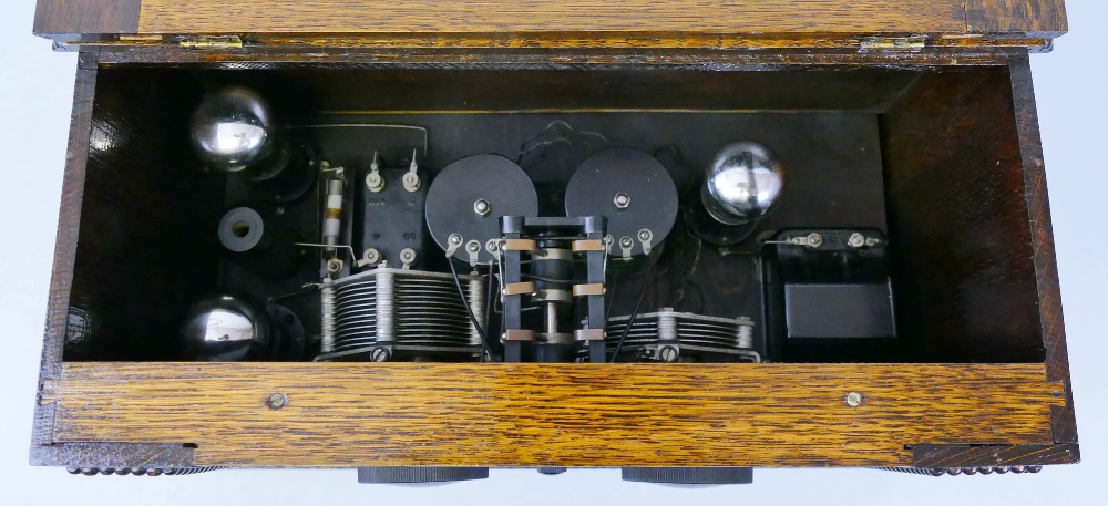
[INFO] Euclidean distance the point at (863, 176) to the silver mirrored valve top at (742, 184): 14 cm
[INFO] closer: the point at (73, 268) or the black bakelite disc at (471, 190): the point at (73, 268)
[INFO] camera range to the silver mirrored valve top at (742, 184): 74 cm
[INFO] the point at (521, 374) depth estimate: 65 cm
